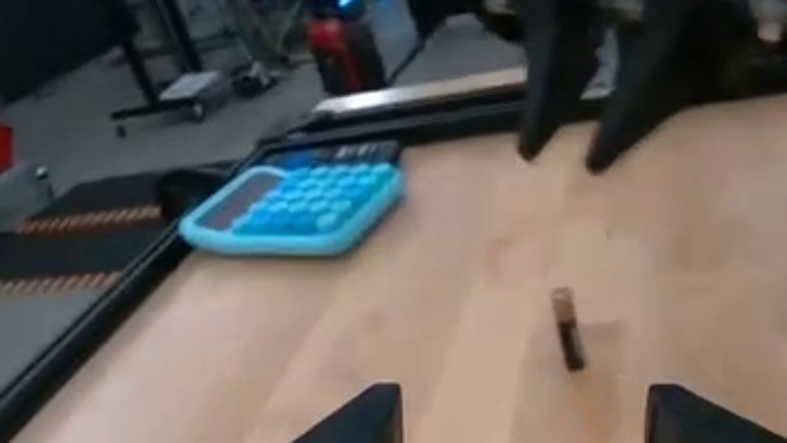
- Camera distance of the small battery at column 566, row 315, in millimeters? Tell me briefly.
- Its depth is about 346 mm.
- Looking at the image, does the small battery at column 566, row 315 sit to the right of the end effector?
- Yes.
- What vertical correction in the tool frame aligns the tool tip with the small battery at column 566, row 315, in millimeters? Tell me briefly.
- It's 75 mm down in the gripper's frame.
